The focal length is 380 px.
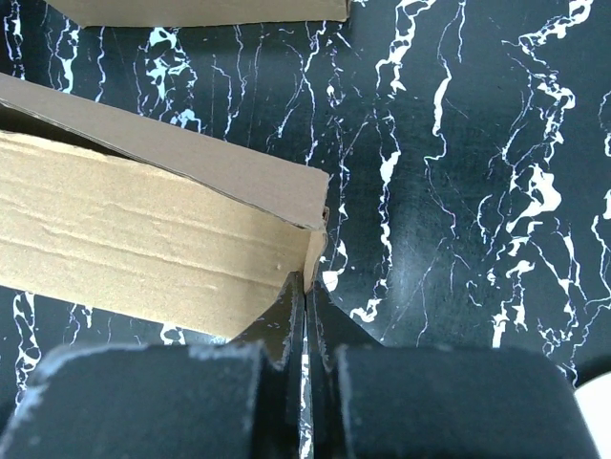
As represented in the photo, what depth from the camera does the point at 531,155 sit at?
11.89 inches

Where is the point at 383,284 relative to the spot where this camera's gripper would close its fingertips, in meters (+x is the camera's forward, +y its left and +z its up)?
(0.172, -0.065, -0.024)

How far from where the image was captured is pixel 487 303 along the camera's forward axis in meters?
0.31

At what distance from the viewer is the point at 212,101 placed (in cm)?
34.2

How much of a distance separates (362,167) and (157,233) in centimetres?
21.4

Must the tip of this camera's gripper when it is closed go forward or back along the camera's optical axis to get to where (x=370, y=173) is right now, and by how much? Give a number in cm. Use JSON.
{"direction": "forward", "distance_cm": 17.2}

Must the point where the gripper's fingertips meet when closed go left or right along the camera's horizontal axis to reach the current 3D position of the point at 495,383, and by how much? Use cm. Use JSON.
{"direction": "right", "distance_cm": 1.8}

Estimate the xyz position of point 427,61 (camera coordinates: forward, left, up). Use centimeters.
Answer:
(31.3, -9.9, 14.5)

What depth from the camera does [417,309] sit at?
317mm

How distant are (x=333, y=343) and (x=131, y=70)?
0.37 meters

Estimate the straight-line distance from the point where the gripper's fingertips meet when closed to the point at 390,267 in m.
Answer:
0.19

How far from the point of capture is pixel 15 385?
379 millimetres

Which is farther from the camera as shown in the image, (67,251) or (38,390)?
(67,251)

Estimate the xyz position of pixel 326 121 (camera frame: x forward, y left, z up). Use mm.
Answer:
(327, -15, 98)

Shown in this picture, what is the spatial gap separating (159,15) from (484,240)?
1.123 ft

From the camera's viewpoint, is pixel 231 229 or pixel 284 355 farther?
pixel 231 229

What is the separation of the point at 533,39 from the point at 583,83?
53 mm

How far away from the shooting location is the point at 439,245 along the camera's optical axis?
12.36 inches

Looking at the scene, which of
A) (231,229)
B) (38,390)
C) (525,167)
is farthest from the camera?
(525,167)

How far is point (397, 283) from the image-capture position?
1.049 feet

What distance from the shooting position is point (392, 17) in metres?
0.32

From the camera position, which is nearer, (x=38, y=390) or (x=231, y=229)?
(x=38, y=390)

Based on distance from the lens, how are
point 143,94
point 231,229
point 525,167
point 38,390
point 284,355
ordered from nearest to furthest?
point 38,390
point 284,355
point 231,229
point 525,167
point 143,94

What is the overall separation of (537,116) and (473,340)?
0.19 metres

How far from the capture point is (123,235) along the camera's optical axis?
14.6cm

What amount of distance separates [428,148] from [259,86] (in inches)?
6.26

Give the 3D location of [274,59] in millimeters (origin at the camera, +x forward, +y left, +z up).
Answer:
(333, 31, 155)
